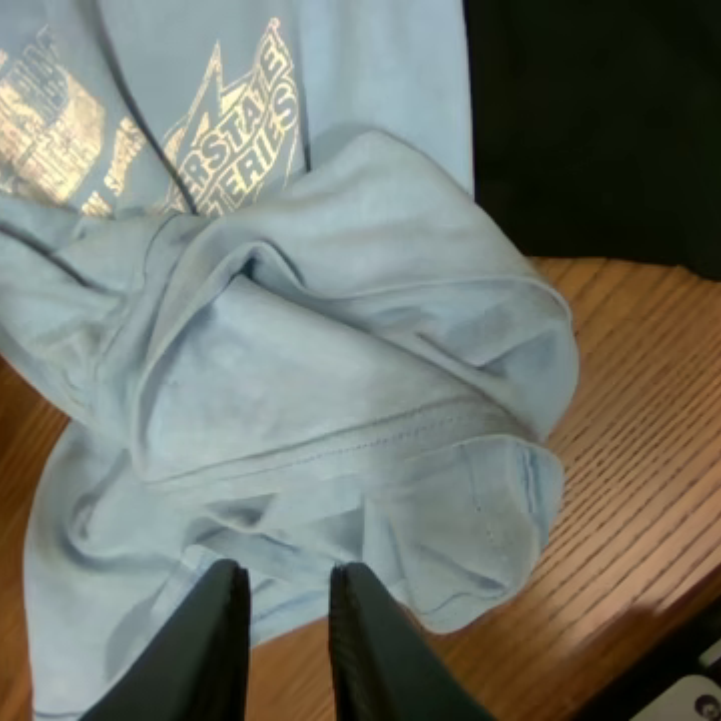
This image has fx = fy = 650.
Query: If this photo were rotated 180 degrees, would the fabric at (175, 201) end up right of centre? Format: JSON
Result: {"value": "yes"}
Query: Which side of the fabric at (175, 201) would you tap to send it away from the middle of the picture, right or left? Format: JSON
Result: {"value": "right"}
